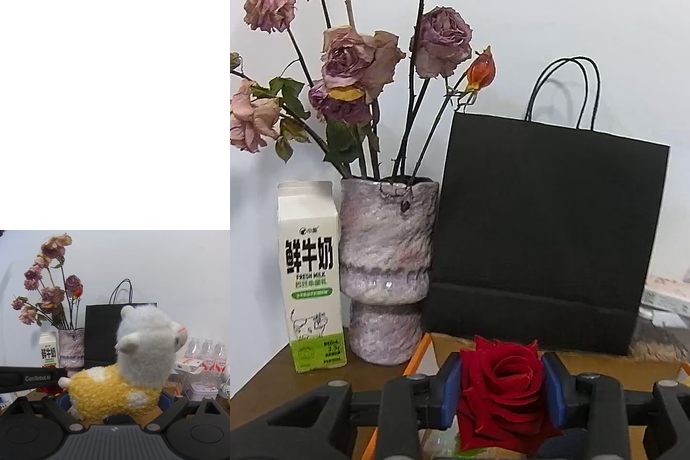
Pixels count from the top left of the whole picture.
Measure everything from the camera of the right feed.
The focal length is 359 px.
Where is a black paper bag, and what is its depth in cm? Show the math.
Position in the image: (549, 240)
Edges: (436, 220), (651, 253)
Size in pixels = sqrt((651 - 436)**2 + (253 - 220)**2) = 218 px
Real size ~ 25.0 cm
Depth = focal length * real size / size in pixels = 359 * 25.0 / 218 = 41.2 cm
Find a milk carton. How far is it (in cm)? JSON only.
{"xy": [312, 274], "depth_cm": 37.3}
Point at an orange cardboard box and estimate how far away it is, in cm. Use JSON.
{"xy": [420, 360], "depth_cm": 35.5}
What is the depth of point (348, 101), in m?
0.279
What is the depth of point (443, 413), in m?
0.099
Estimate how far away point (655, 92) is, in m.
0.444
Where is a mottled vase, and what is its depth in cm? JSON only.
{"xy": [386, 260], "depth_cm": 39.3}
